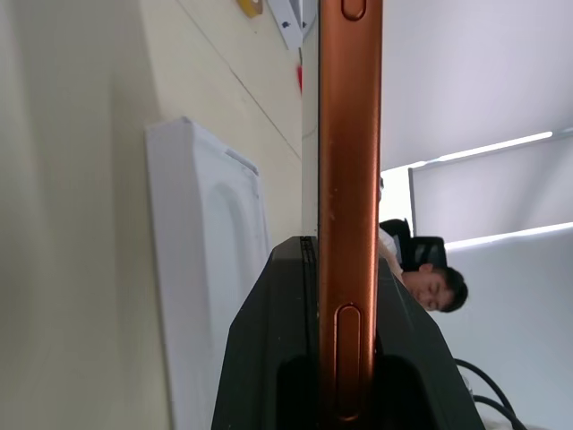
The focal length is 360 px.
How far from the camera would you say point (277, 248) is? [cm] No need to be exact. 8 cm
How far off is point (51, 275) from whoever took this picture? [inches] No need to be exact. 5 in
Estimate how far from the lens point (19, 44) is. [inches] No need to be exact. 5 in
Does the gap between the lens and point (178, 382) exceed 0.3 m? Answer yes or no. no
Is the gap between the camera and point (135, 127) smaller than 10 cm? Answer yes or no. no
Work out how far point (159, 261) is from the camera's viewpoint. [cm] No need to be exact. 17 cm
